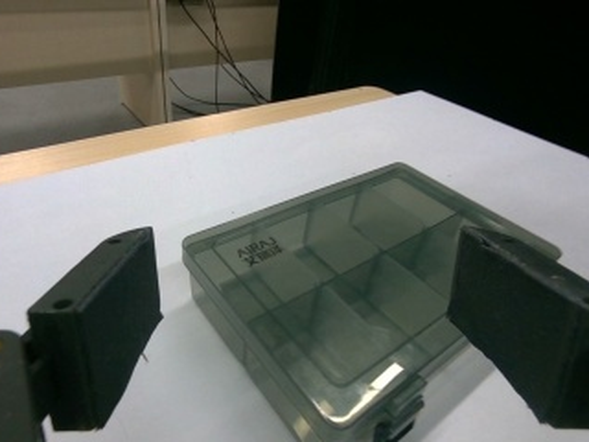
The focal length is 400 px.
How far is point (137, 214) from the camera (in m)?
0.317
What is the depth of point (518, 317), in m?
0.079
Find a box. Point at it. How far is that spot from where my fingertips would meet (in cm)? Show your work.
Where the fingertips would meet: pixel (308, 247), depth ~ 11.4 cm
Box: pixel (310, 290), depth ~ 21.0 cm
Forward = object depth - fingertip depth = 21.0 - 11.4 = 9.6 cm
Right of the fingertips ~ 0.9 cm
Down from the fingertips ~ 2.9 cm
Distance = sqrt(forward**2 + right**2 + down**2) = sqrt(9.6**2 + 0.9**2 + 2.9**2) = 10.1 cm
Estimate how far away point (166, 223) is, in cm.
31.1
